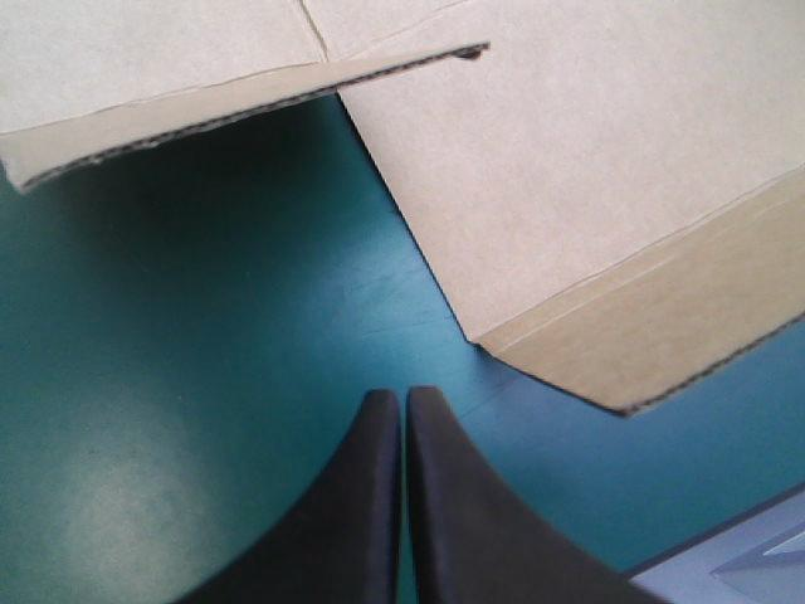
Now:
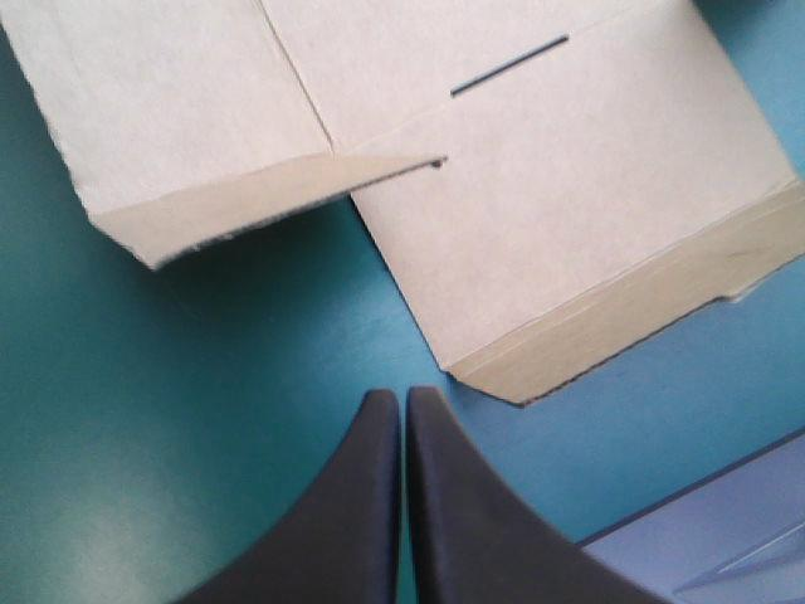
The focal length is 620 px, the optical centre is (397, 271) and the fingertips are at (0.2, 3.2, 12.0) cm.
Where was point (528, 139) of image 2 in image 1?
[583, 44]
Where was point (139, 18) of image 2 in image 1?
out of view
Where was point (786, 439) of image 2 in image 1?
out of view
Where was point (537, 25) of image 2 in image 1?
out of view
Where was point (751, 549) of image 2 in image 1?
out of view
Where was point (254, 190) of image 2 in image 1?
[213, 97]
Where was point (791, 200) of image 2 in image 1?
out of view
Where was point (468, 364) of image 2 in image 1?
[505, 334]
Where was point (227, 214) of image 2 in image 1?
[163, 120]
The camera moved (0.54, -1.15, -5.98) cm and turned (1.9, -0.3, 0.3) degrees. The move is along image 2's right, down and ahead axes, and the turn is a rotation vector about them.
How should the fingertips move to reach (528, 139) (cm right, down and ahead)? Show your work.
Same point in image 1: (583, 44)
Lens distortion: small
Without the rotation = (583, 44) rotated by (-1.9, 0.3, -0.3) degrees = (583, 66)
Shift in y = 66 − 139 = -73 px
Pixels from centre = 66 − 271 = -205 px
Depth = (focal length × move down − pixels from centre × move ahead) ÷ shift = (620 × (-1.15) − (-205) × (-5.98)) ÷ (-73) = (-713 − 1225.9) ÷ (-73) = -1938.9 ÷ (-73) = 26.6 cm
Right of the camera = (x − centre x) × depth ÷ focal length = (528 − 397) × 26.6 ÷ 620 = 5.6 cm
Down from the camera = (y − centre y) × depth ÷ focal length = (139 − 271) × 26.6 ÷ 620 = -5.7 cm
From the fingertips = (right, down, depth) − fingertips = (5.6, -5.7, 26.6) − (0.2, 3.2, 12.0) = (5.4, -8.9, 14.6) cm
Would closing now pinch that exact spot? no
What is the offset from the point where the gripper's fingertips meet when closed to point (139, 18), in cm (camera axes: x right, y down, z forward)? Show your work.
Same point in image 1: out of view, so can't triangulate
Depth ≈ 27.2 cm
Right of the camera ≈ -11.2 cm
Down from the camera ≈ -10.9 cm
From the fingertips = (right, down, depth) − fingertips = (-11.2, -10.9, 27.2) − (0.2, 3.2, 12.0) = (-11.4, -14.1, 15.2) cm
Would closing now pinch that exact spot? no
